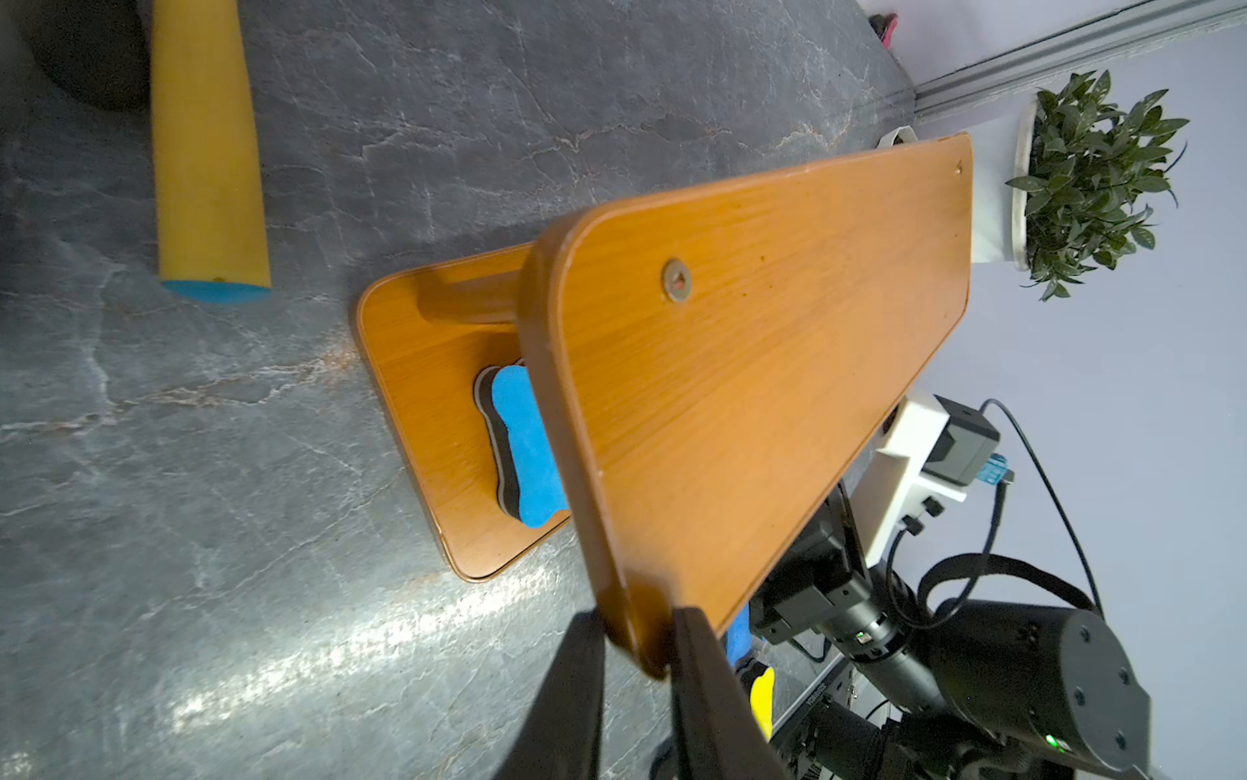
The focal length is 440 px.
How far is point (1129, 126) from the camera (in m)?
0.387
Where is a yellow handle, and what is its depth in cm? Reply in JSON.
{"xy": [210, 201], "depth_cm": 12.6}
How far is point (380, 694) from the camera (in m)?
0.188
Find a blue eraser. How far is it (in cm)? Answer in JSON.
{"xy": [530, 483], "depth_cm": 19.5}
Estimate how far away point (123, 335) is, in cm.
13.2
